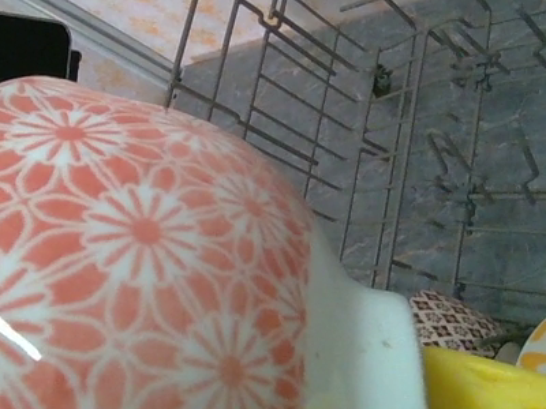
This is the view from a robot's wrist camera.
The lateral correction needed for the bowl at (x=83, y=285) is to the left.
